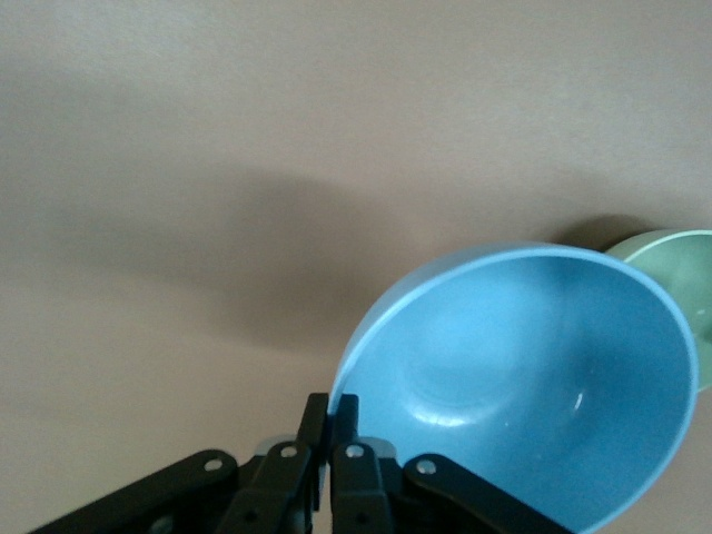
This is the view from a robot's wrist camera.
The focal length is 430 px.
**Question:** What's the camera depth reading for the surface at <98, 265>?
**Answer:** approximately 322 millimetres

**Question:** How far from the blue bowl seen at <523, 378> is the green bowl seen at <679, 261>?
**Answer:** approximately 205 millimetres

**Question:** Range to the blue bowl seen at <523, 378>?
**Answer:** approximately 206 millimetres

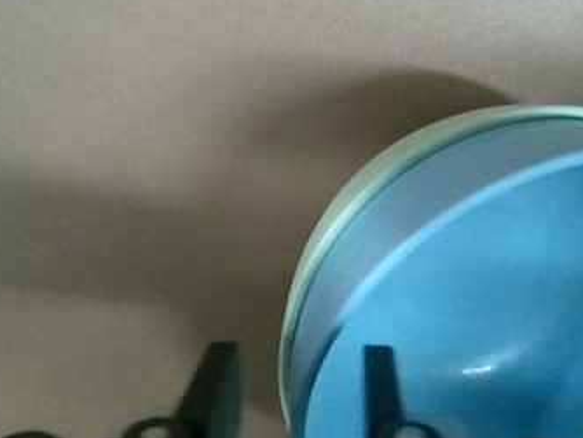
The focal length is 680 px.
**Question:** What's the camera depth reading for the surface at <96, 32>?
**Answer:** approximately 188 millimetres

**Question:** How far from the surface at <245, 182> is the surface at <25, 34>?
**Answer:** approximately 74 millimetres

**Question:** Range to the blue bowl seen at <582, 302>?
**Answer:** approximately 216 millimetres

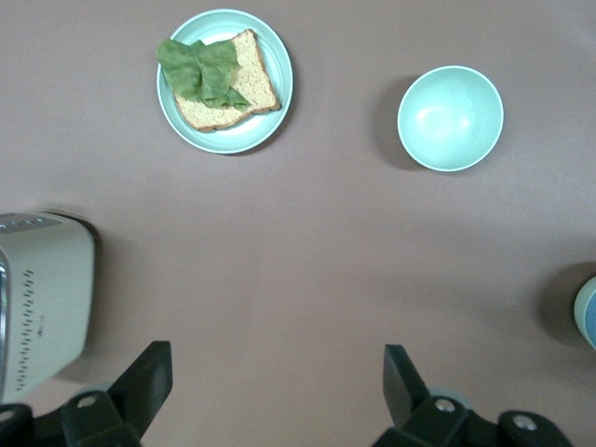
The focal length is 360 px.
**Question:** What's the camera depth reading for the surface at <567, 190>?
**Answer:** approximately 520 millimetres

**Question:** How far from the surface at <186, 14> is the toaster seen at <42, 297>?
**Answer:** approximately 447 millimetres

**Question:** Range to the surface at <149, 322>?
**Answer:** approximately 600 millimetres

